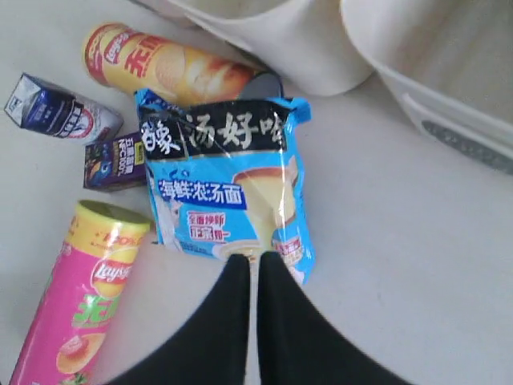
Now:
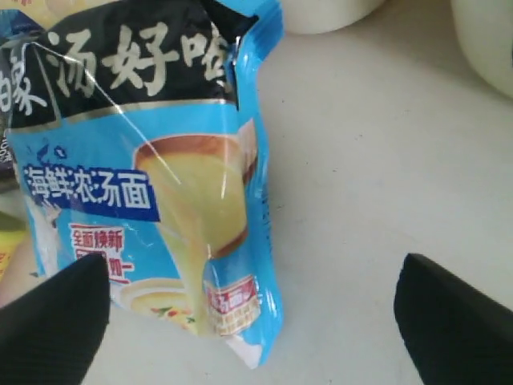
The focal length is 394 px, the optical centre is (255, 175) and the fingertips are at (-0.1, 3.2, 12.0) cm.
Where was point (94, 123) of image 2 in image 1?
[210, 160]
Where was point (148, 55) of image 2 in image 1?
[242, 128]
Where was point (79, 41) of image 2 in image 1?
[204, 120]
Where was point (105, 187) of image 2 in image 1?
[214, 192]
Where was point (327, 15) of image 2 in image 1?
[329, 88]
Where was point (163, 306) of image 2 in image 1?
[246, 255]
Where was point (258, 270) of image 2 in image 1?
[301, 234]
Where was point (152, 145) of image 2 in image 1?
[246, 173]
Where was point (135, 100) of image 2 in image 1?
[235, 150]
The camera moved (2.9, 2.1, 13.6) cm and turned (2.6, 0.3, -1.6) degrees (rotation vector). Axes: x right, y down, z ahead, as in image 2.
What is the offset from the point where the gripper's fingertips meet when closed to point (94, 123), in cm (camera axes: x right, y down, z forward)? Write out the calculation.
Match in image 1: (210, 160)
Lens distortion: small
Corrected for the turn = (210, 160) rotated by (-2.6, -0.3, 1.6) degrees = (208, 177)
Shift in x = 208 - 94 = 114 px
Pixels from centre = 208 - 255 = -47 px
Depth = (focal length × move right - pixels from centre × move ahead) / shift = (394 × 2.9 - (-47) × 13.6) / 114 = (1142.6 - (-639.2)) / 114 = 1781.8 / 114 = 15.6 cm
Right of the camera = (x - centre x) × depth / focal length = (94 - 255) × 15.6 / 394 = -6.4 cm
Down from the camera = (y - centre y) × depth / focal length = (123 - 175) × 15.6 / 394 = -2.1 cm
From the fingertips = (right, down, depth) - fingertips = (-6.4, -2.1, 15.6) - (-0.1, 3.2, 12.0) = (-6.3, -5.3, 3.6) cm
Is that point where the fingertips would close? no
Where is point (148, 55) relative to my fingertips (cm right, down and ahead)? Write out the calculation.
Match in image 1: (242, 128)
Lens distortion: small
Corrected for the turn = (242, 128) rotated by (-2.6, -0.3, 1.6) degrees = (241, 146)
Shift in x = 241 - 148 = 93 px
Pixels from centre = 241 - 255 = -14 px
Depth = (focal length × move right - pixels from centre × move ahead) / shift = (394 × 2.9 - (-14) × 13.6) / 93 = (1142.6 - (-190.4)) / 93 = 1333 / 93 = 14.3 cm
Right of the camera = (x - centre x) × depth / focal length = (148 - 255) × 14.3 / 394 = -3.9 cm
Down from the camera = (y - centre y) × depth / focal length = (55 - 175) × 14.3 / 394 = -4.4 cm
From the fingertips = (right, down, depth) - fingertips = (-3.9, -4.4, 14.3) - (-0.1, 3.2, 12.0) = (-3.8, -7.6, 2.3) cm
Is that point where the fingertips would close? no
